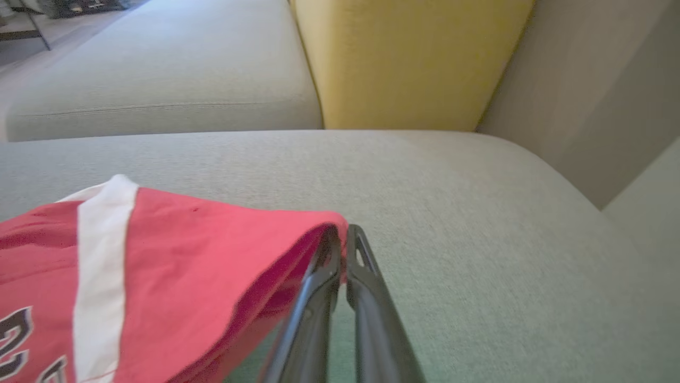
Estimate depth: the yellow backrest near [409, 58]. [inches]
The camera is 15.8 in from the yellow backrest near [409, 58].
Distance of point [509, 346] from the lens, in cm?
Close to 16.6 cm.
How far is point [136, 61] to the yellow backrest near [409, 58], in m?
About 0.504 m.
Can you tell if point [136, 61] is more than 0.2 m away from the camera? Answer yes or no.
Yes.
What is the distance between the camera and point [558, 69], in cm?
37.3 cm.
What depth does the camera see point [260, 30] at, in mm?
About 684 mm from the camera.
